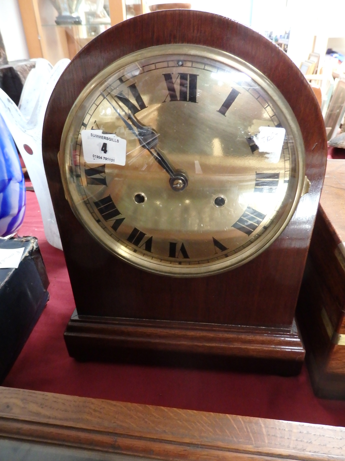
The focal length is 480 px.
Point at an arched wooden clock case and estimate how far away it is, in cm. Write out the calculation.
Location: (186, 303)
Opposite edges: (180, 10), (191, 364)
Apparent size = √((191 - 180)² + (364 - 10)²) = 354 px
True size ≈ 31.7 cm
Distance = focal length × true size / apparent size = 480 × 31.7 / 354 = 43.0 cm
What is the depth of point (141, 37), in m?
0.340
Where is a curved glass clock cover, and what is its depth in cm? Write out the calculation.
Location: (182, 161)
Opposite edges: (63, 133), (300, 188)
Apparent size = √((300 - 63)² + (188 - 133)²) = 243 px
True size ≈ 19.0 cm
Distance = focal length × true size / apparent size = 480 × 19.0 / 243 = 37.5 cm
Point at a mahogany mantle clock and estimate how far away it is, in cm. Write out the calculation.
Location: (186, 190)
Opposite edges: (175, 10), (194, 356)
Apparent size = √((194 - 175)² + (356 - 10)²) = 347 px
True size ≈ 27.7 cm
Distance = focal length × true size / apparent size = 480 × 27.7 / 347 = 38.3 cm
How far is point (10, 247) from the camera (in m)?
0.489
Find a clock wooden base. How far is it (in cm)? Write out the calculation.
Location: (184, 344)
Opposite edges: (64, 335), (303, 352)
Apparent size = √((303 - 64)² + (352 - 335)²) = 240 px
True size ≈ 22.8 cm
Distance = focal length × true size / apparent size = 480 × 22.8 / 240 = 45.6 cm
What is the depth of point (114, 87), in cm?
35.4
